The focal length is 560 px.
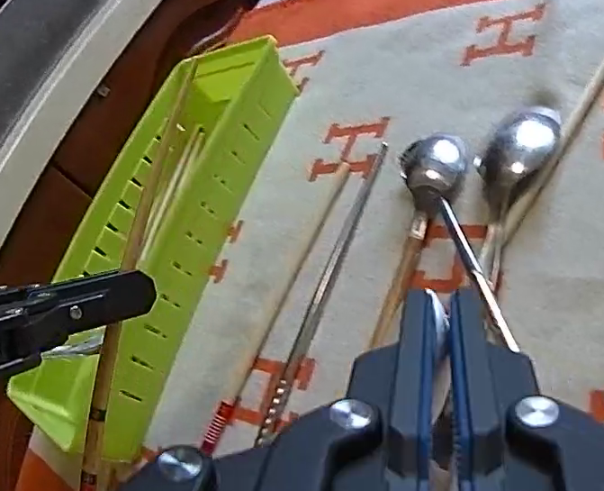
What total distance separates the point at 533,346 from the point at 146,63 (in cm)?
51.8

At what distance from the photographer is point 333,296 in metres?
0.275

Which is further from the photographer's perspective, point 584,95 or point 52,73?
point 52,73

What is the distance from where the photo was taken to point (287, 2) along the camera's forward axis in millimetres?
487

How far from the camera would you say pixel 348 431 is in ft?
0.265

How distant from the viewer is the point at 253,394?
27.4 centimetres

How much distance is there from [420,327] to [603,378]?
11.2cm

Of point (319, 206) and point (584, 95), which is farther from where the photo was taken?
point (319, 206)

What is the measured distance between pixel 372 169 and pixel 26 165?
0.342m

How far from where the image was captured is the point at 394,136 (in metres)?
0.306

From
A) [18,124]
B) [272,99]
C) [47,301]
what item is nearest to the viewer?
[47,301]

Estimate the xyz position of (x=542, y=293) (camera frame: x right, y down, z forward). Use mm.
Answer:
(95, 21, 206)

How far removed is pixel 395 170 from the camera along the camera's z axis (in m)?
0.292

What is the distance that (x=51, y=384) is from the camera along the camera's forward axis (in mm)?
363

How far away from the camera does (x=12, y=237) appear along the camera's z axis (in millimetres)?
477

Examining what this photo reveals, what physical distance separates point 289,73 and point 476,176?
0.210m

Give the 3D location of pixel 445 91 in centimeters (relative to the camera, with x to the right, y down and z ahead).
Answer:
(8.1, -8.8, 30.0)

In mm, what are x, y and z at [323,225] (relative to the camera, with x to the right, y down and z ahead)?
(12, -11, 303)

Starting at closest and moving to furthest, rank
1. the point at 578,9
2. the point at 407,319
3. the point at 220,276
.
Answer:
the point at 407,319, the point at 578,9, the point at 220,276

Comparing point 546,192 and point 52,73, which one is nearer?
point 546,192

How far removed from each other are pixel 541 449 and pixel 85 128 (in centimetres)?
54.3

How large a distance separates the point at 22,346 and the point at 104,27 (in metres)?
0.438

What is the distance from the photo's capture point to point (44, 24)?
511 mm
